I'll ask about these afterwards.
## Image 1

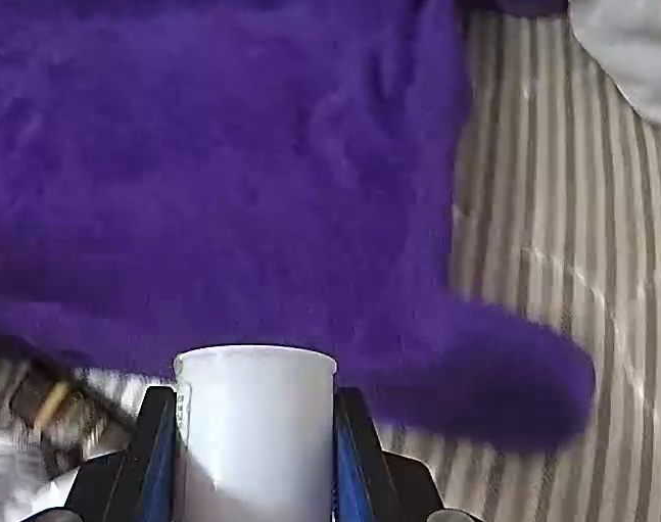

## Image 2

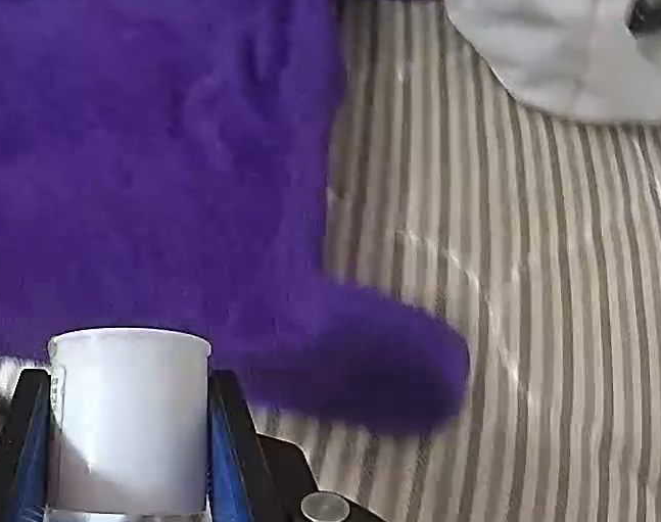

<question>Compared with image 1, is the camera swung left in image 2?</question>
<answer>no</answer>
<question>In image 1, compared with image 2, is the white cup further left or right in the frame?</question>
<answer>right</answer>
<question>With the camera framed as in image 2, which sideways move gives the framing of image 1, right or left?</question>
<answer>left</answer>
